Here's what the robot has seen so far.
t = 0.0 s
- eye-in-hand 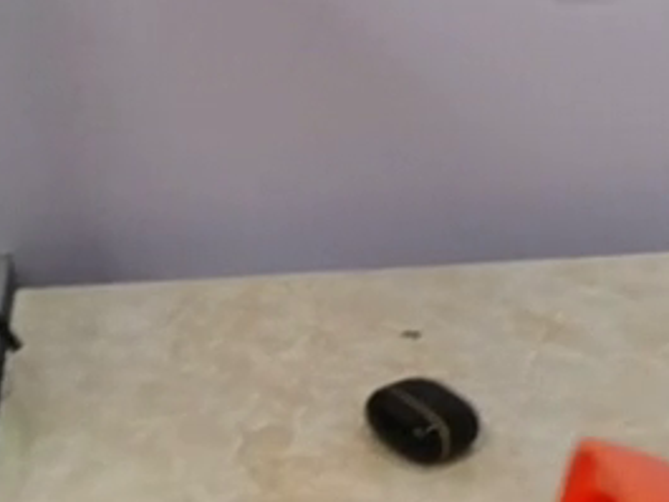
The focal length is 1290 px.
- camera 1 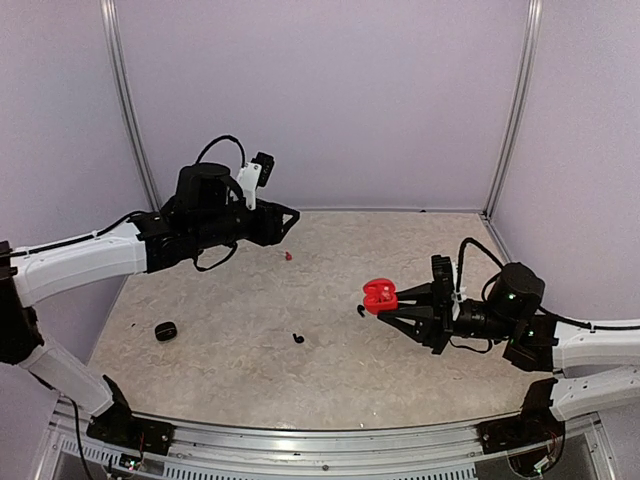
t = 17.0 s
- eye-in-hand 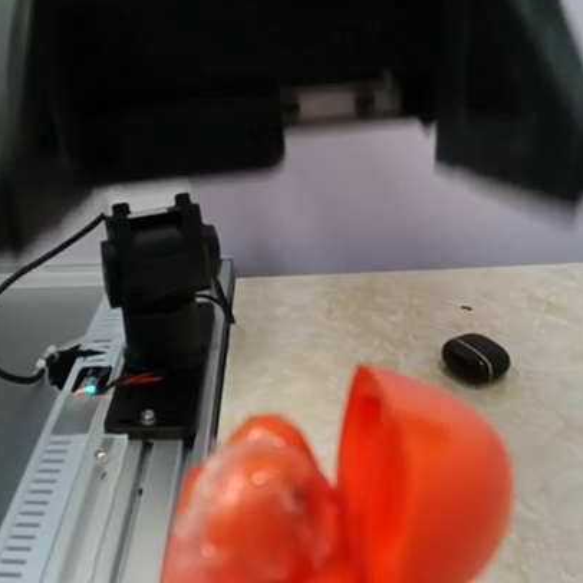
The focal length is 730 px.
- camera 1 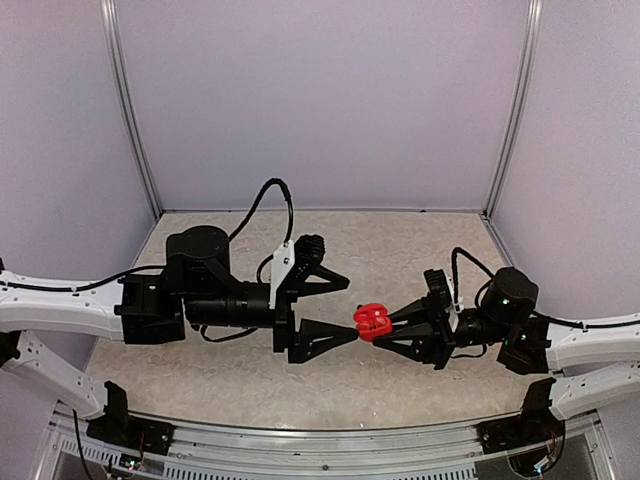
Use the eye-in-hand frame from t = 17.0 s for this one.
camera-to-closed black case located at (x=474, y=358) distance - 22.2 inches.
